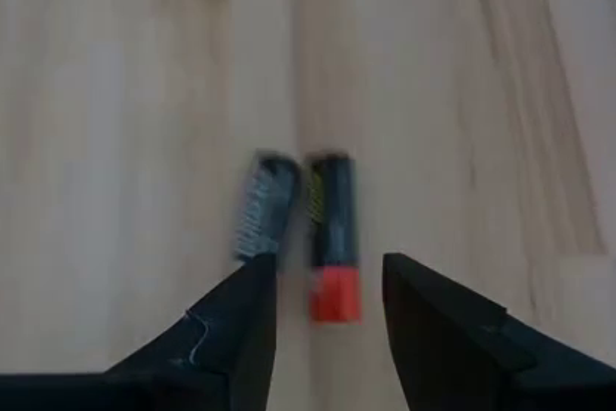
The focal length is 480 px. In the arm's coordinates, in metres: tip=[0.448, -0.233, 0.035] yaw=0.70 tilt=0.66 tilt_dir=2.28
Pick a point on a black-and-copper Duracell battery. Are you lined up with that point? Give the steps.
Black-and-copper Duracell battery: at (333, 294)
Where the gripper would land, going straight down: (320, 285)
Gap right in the image ≈ 0.004 m
Gap up in the image ≈ -0.002 m
Image right, in the arm's axes = (cos(yaw), sin(yaw)) = (cos(0.70), sin(0.70)) = (0.765, 0.644)
Image up, in the arm's axes = (-sin(yaw), cos(yaw)) = (-0.644, 0.765)
Move = gap right × image right + gap up × image up = 0.004 × (0.765, 0.644) + (-0.002) × (-0.644, 0.765) = (0.004, 0.001) m
New position = tip + move = (0.448, -0.233) + (0.004, 0.001) = (0.452, -0.232) m
Distance to move = √(0.004² + 0.001²) = 0.004 m
Lined up (within 0.02 m)? 0.004 < 0.02, so yes
